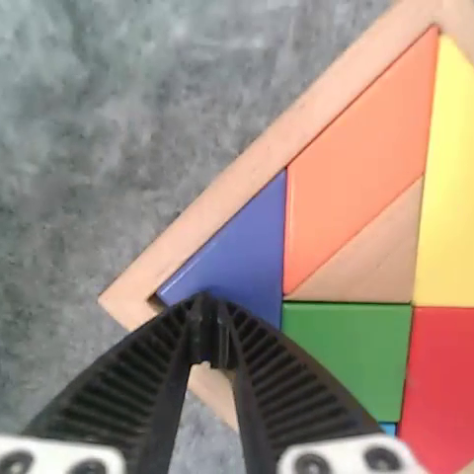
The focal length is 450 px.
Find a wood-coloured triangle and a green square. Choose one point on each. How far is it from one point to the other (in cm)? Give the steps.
Wood-coloured triangle: pixel (370, 271), depth ≈ 12.2 cm
Green square: pixel (359, 341), depth ≈ 12.6 cm
Gap across the image ≈ 2.0 cm
Depth gap = 12.6 - 12.2 = 0.4 cm
Straight-line distance = sqrt(gap across the image^2 + depth gap^2) = sqrt(2.0^2 + 0.4^2) = 2.0 cm
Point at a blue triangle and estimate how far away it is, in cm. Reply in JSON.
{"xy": [237, 266], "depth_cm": 12.4}
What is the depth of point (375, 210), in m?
0.119
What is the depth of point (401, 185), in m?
0.119
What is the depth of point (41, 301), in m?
0.134
